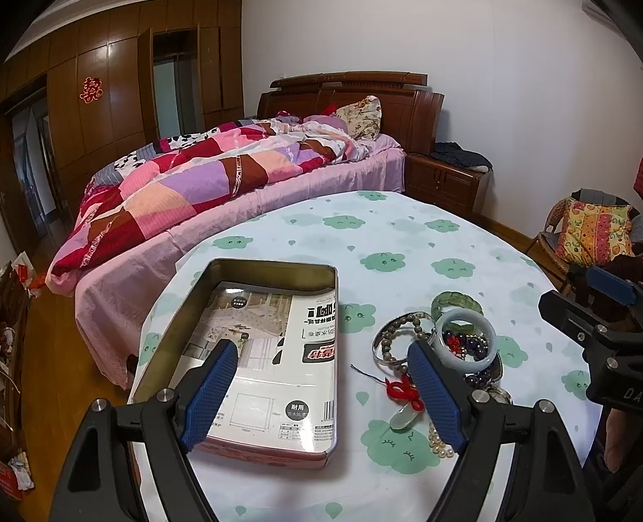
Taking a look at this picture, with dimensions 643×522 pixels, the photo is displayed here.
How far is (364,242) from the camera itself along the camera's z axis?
0.39 m

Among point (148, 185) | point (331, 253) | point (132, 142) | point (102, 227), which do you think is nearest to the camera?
point (331, 253)

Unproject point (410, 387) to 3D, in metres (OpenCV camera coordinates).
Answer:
(0.078, 0.109, 0.193)

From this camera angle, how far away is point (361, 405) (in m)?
0.19

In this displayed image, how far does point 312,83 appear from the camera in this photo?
80.03 inches

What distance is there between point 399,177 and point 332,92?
1.06m

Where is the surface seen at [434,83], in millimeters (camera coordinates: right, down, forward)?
(830, -1334, 1439)

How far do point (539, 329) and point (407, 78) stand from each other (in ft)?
6.25

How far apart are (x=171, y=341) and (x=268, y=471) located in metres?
0.14

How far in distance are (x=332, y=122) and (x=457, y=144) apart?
92.1cm

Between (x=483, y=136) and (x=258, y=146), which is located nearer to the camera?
(x=258, y=146)

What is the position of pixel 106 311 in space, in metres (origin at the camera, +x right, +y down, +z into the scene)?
(-0.674, 0.148, 0.581)

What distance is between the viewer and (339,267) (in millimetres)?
347

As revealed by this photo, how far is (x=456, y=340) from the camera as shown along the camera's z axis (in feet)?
0.73

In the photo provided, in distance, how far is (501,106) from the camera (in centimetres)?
119.3

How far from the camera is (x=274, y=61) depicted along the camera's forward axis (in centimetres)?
232.7

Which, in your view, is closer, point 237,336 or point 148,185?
point 237,336

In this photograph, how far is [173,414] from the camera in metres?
0.06

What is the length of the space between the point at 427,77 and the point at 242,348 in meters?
2.10

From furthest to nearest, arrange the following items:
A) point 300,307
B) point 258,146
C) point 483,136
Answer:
point 483,136 → point 258,146 → point 300,307

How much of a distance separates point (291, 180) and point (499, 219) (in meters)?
1.56

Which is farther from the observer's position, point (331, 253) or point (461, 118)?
point (461, 118)

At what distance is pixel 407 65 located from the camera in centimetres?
149.0
